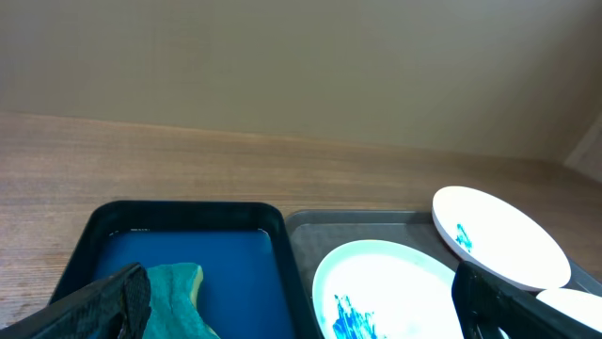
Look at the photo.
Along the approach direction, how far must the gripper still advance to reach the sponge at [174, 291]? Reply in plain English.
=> Along where the gripper points, the separation between its tips and the sponge at [174, 291] is 10.7 cm.
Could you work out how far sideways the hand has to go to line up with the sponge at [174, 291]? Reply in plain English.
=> The left-right offset of the sponge at [174, 291] with respect to the end effector is 10.2 cm to the left.
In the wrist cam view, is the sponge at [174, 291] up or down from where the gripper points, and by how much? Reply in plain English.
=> In the tool frame, the up-or-down offset from the tool line to the sponge at [174, 291] is 12.4 cm down.
